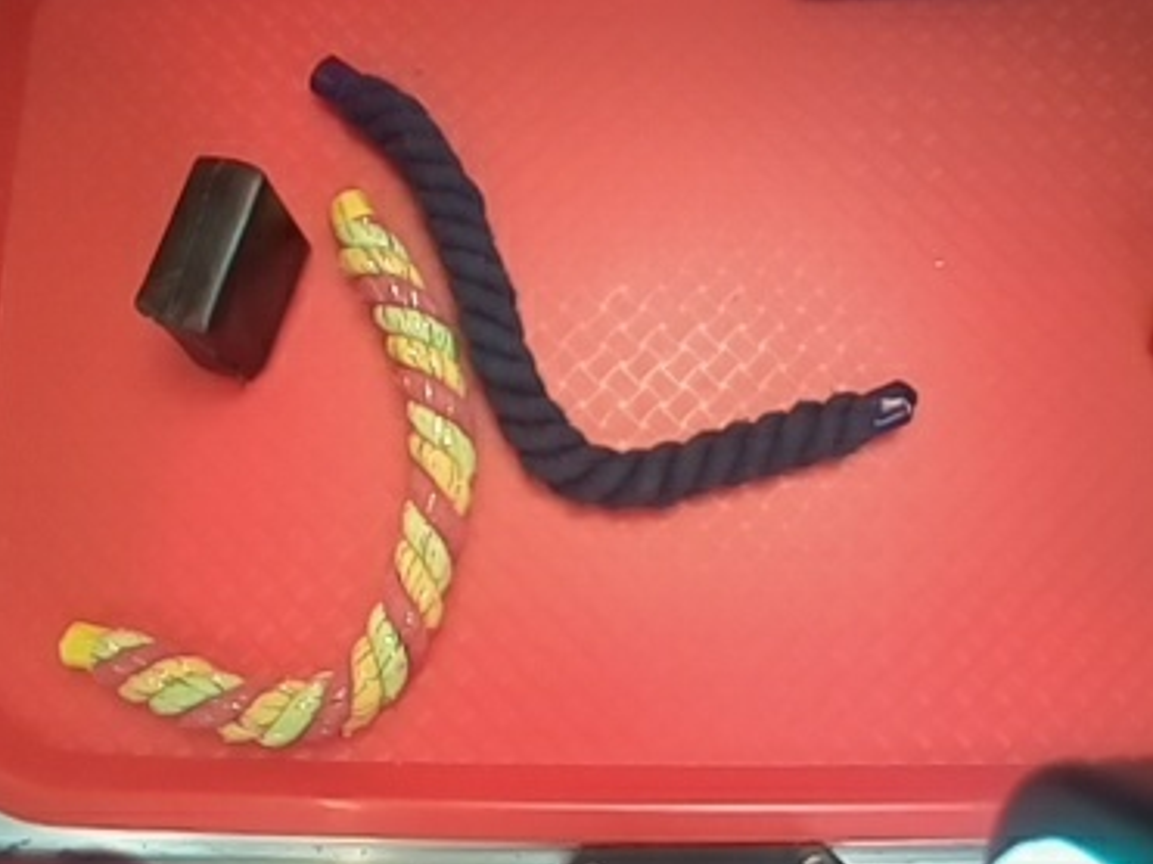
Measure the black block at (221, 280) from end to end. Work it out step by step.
Physical size ≈ 5.1 cm
Edges: (190, 355), (265, 178)
Size in the image = √((265 - 190)² + (355 - 178)²) = 192 px
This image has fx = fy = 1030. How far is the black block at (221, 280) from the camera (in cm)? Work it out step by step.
Depth = focal length · physical size / size in the image = 1030 · 5.1 / 192 = 27.4 cm
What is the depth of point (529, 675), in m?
0.29
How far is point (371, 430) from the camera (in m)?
0.30
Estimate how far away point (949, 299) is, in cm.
31.4
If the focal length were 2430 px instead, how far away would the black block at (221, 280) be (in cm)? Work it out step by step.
Depth = focal length · physical size / size in the image = 2430 · 5.1 / 192 = 64.5 cm
